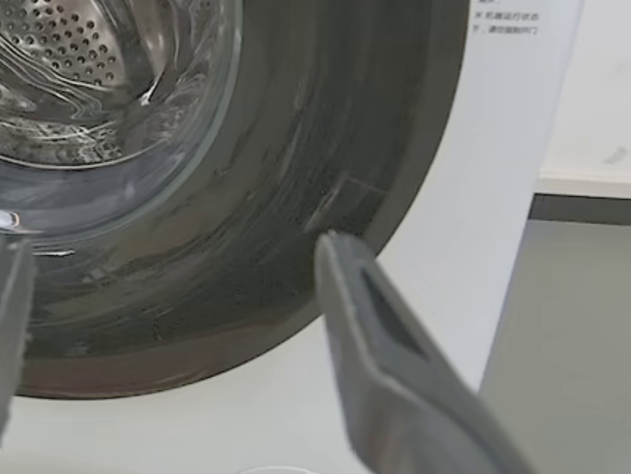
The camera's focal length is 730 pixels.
camera-nearest of the spot at pixel (525, 65) and the spot at pixel (465, 356): spot at pixel (525, 65)
the spot at pixel (37, 134) distance from viewpoint (mm): 453
the spot at pixel (247, 139) distance from viewpoint (mm): 377
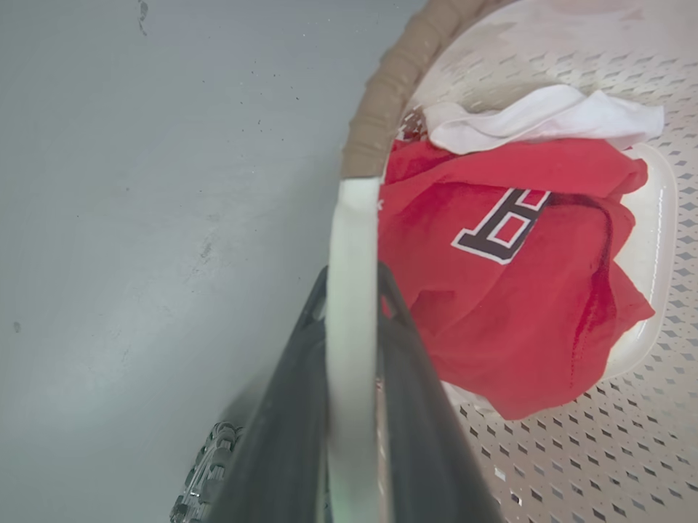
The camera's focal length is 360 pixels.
camera-nearest of the spot at pixel (17, 134) and the spot at pixel (416, 226): spot at pixel (416, 226)
the spot at pixel (19, 181) distance from viewpoint (mm): 439
the spot at pixel (467, 213) distance from viewpoint (mm): 190
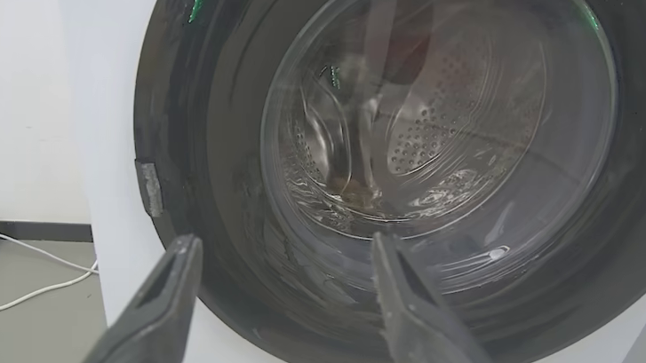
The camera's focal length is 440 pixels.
camera-nearest of the spot at pixel (515, 152) and the spot at pixel (11, 159): spot at pixel (515, 152)
the spot at pixel (476, 62) distance from viewpoint (mm): 409
the spot at pixel (359, 130) distance from viewpoint (mm): 439
